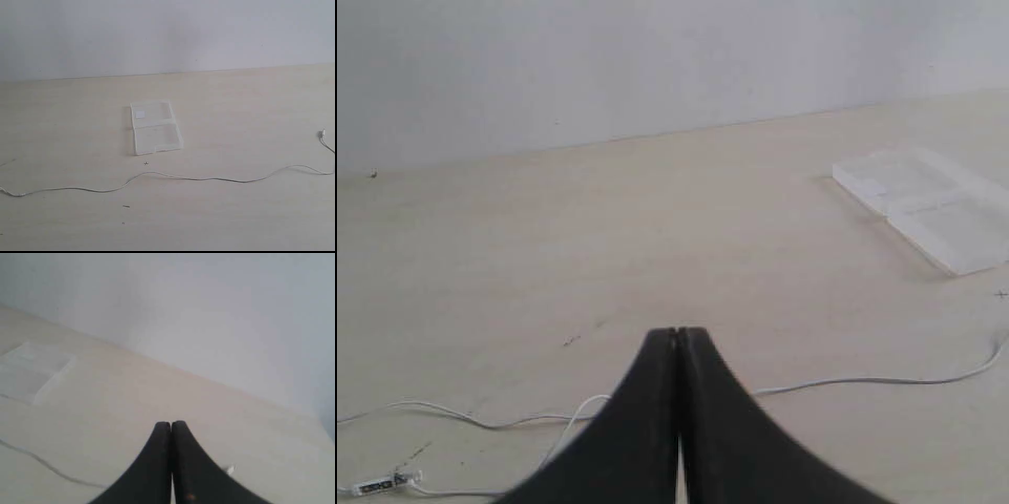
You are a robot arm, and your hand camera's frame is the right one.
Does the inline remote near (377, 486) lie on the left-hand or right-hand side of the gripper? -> left
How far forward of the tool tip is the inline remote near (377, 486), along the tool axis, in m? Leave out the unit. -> 0.127
